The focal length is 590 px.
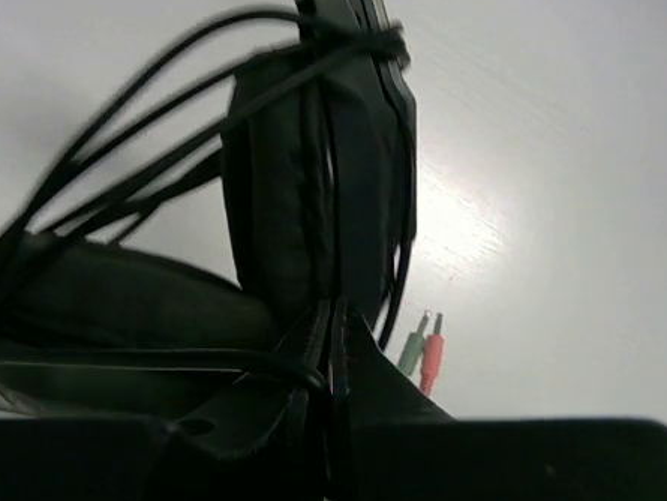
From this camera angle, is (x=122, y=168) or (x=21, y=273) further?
(x=122, y=168)

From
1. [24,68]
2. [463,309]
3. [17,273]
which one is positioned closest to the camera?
[17,273]

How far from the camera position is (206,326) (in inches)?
6.37

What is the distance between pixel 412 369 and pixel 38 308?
271 mm

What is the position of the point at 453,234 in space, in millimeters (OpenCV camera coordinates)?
(81, -11, 398)

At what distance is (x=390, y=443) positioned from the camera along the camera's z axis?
3.3 cm

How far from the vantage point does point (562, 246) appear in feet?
1.364

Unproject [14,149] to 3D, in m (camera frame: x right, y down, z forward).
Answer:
(-0.183, -0.058, 0.342)

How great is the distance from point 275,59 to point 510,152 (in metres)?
0.288

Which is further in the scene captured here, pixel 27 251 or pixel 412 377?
pixel 412 377

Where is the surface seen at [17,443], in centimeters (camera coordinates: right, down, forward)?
(-1.8, 1.1, 3.4)

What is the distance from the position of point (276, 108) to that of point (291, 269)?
0.144ft

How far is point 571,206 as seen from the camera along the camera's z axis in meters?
0.419

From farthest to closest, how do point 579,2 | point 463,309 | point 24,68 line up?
1. point 579,2
2. point 463,309
3. point 24,68

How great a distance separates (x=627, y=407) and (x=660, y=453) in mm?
447

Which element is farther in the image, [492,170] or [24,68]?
[492,170]

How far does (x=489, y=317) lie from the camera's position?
401mm

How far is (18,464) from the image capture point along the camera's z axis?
1.31 inches

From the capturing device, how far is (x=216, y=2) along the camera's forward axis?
371mm

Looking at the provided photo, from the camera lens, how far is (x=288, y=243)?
0.165 m

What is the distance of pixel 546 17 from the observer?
42.2cm

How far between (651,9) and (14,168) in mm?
462

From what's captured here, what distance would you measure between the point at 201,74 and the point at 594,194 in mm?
286
